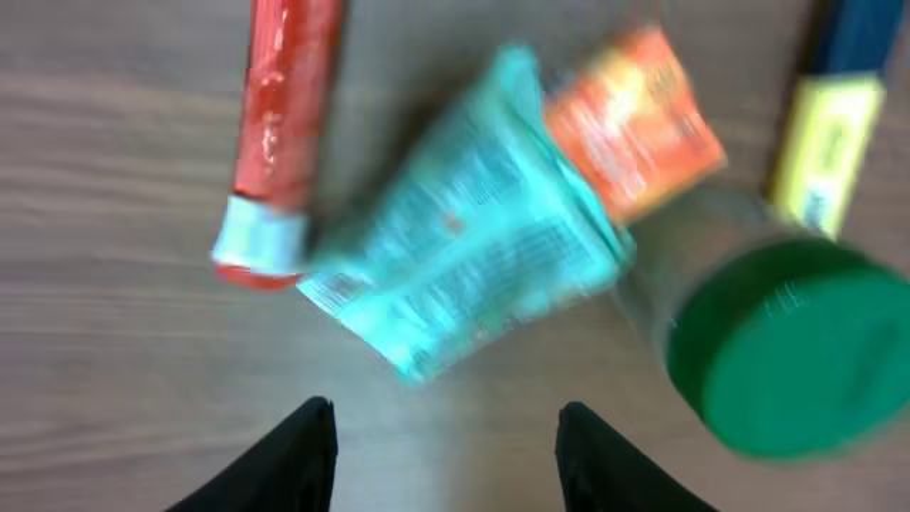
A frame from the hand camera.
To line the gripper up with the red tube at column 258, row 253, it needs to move 6.8 centimeters to the left.
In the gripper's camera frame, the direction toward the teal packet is up.
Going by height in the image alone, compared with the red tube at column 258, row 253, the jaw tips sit lower.
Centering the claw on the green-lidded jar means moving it 8.6 centimeters to the right and 0.5 centimeters up.
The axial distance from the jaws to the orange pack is 8.2 centimeters.
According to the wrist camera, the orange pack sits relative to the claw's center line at 4.4 centimeters up.
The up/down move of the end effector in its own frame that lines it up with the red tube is 0.4 centimeters up.
